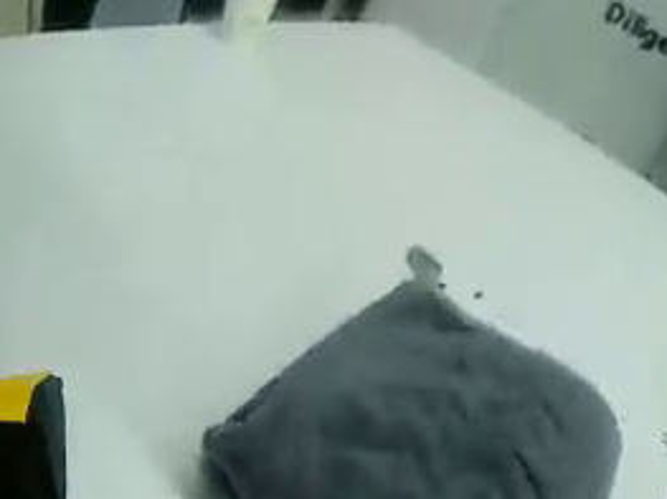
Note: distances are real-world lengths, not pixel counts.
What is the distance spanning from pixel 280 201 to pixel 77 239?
0.561 ft

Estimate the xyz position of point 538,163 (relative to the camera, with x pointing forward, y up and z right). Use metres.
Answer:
(0.698, 0.113, 0.285)

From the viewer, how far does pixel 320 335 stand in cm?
34.3

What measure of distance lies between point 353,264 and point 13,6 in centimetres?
264.4

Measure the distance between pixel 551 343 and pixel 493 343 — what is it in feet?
0.48

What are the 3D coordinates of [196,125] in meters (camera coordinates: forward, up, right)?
(0.479, 0.113, -0.129)

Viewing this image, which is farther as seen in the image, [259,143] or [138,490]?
[259,143]

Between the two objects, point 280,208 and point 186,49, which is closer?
point 280,208

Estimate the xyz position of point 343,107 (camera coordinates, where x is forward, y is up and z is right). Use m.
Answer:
(0.620, 0.168, 0.012)

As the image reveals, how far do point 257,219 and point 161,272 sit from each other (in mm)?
100

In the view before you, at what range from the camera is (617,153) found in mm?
2280

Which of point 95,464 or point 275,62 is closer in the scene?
point 95,464

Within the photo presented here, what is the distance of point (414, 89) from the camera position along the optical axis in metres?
0.76

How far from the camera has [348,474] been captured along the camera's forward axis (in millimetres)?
217

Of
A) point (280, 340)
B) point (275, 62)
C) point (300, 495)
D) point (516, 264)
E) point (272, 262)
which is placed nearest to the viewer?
point (300, 495)

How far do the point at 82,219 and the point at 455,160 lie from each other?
42.4cm

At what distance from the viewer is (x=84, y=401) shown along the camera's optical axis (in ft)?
0.81

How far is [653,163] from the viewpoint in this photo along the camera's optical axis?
86.07 inches

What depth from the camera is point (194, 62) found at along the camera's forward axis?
0.58 meters

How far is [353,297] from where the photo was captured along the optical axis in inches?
14.94

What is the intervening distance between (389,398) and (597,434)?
11.4cm

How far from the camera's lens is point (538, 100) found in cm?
240.1

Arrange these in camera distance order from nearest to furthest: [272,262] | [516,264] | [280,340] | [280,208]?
[280,340]
[272,262]
[280,208]
[516,264]
